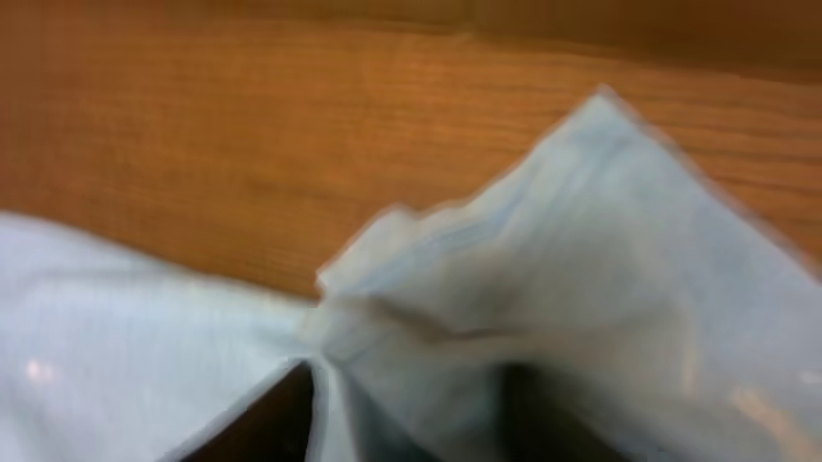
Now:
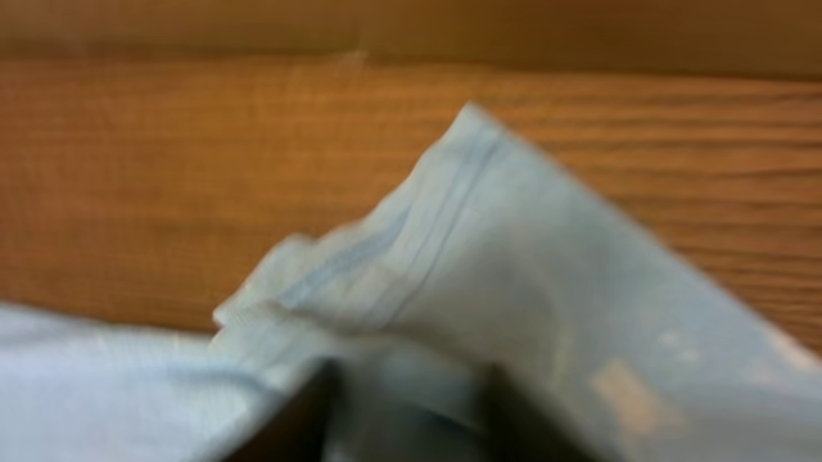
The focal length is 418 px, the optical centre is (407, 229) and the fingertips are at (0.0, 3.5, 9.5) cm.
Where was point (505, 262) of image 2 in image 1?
[624, 263]
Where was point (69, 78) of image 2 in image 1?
[180, 28]
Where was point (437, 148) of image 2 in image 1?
[556, 137]
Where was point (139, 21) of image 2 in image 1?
out of view
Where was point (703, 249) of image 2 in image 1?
out of view
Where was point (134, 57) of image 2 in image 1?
[244, 11]
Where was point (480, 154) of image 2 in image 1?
[604, 148]
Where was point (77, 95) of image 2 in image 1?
[186, 45]
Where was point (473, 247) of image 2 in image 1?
[589, 243]
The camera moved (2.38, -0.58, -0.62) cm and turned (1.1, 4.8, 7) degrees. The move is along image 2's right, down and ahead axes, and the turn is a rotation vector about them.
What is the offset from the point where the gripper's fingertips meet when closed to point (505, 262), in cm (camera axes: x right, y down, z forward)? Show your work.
Match in image 1: (624, 263)
Lens distortion: small
Corrected for the turn = (624, 263) rotated by (-1.1, -4.8, -7) degrees = (584, 246)
Parallax in x = 584 - 505 = 79 px
Pixels from centre = 584 - 407 = 177 px
Depth = (focal length · move right - pixels from centre · move ahead) / parallax = (418 · 2.38 - 177 · (-0.62)) / 79 = (994.84 - (-109.74)) / 79 = 1104.58 / 79 = 14.0 cm
Right of the camera = (x - centre x) · depth / focal length = (505 - 407) · 14.0 / 418 = 3.3 cm
Down from the camera = (y - centre y) · depth / focal length = (262 - 229) · 14.0 / 418 = 1.1 cm
Offset = (right, down, depth) - fingertips = (3.3, 1.1, 14.0) - (0.0, 3.5, 9.5) = (3.3, -2.4, 4.5) cm
Would closing now pinch that exact spot? no
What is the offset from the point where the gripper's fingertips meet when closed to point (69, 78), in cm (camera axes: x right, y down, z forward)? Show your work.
Match in image 1: (180, 28)
Lens distortion: small
Corrected for the turn = (180, 28) rotated by (-1.1, -4.8, -7) degrees = (111, 60)
Parallax in x = 111 - 69 = 42 px
Pixels from centre = 111 - 407 = -296 px
Depth = (focal length · move right - pixels from centre · move ahead) / parallax = (418 · 2.38 - (-296) · (-0.62)) / 42 = (994.84 - 183.52) / 42 = 811.32 / 42 = 19.3 cm
Right of the camera ≈ -15.8 cm
Down from the camera ≈ -7.0 cm
Offset = (right, down, depth) - fingertips = (-15.8, -7.0, 19.3) - (0.0, 3.5, 9.5) = (-15.8, -10.5, 9.8) cm
Would closing now pinch that exact spot? no
